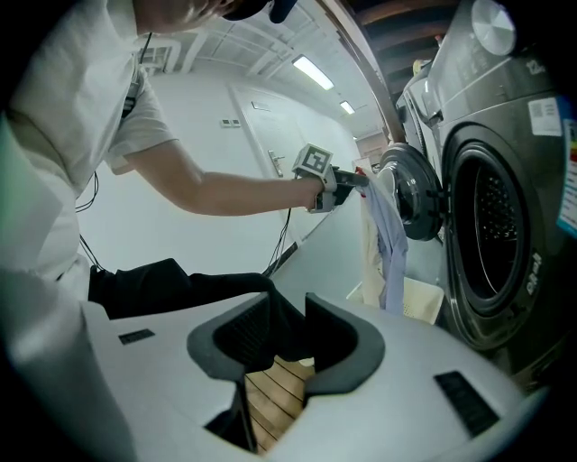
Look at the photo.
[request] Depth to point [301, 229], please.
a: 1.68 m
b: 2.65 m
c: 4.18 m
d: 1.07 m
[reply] a: 1.68 m
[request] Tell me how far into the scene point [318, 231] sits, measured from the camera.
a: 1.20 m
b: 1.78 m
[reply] b: 1.78 m
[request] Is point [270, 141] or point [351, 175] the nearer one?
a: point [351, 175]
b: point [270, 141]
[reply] a: point [351, 175]
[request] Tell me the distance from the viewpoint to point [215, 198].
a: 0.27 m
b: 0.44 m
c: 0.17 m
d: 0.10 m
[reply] a: 0.27 m
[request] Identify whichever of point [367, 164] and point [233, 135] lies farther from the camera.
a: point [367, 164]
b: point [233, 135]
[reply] a: point [367, 164]
